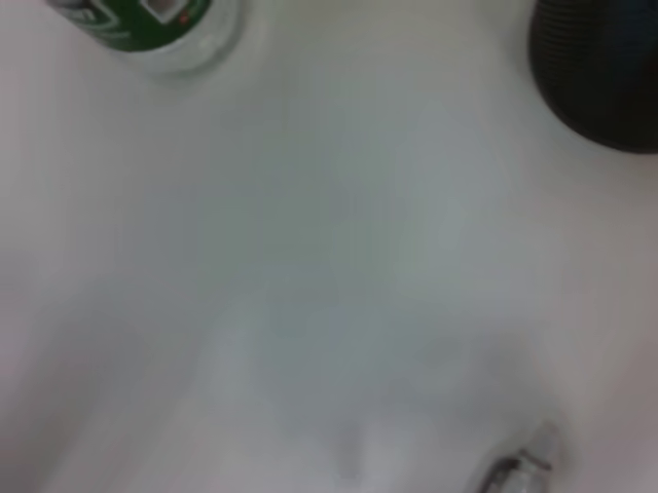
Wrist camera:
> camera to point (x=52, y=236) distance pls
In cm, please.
24.8 centimetres
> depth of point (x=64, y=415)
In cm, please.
23.8 centimetres
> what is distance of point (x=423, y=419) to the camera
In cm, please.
21.5 centimetres
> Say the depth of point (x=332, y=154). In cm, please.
23.2 centimetres
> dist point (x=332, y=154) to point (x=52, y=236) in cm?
11.6 centimetres
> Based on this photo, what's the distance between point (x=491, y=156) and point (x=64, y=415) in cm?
18.6 centimetres
